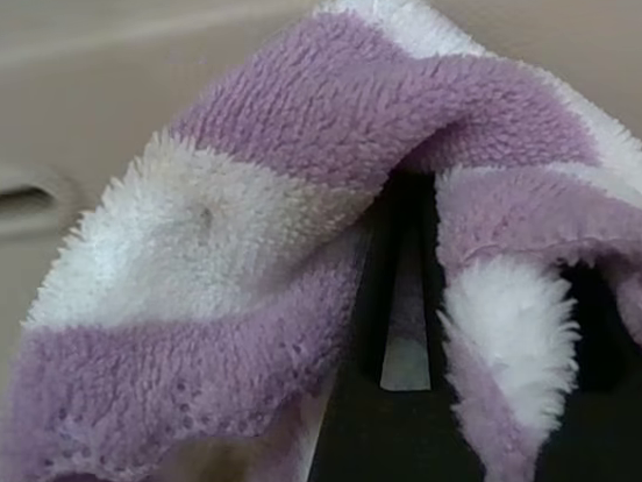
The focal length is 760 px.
Checking the surface at [625, 121] against the towel at [254, 231], the one with less depth is the towel at [254, 231].
Measured in 3D, the distance from the surface at [593, 440] to the towel at [254, 231] is 58 mm.
The depth of the surface at [478, 154] exceeds that of the surface at [635, 426] by 31 mm.
The surface at [313, 351] is at a depth of 114 mm.
The depth of the surface at [593, 440] is 76 mm.
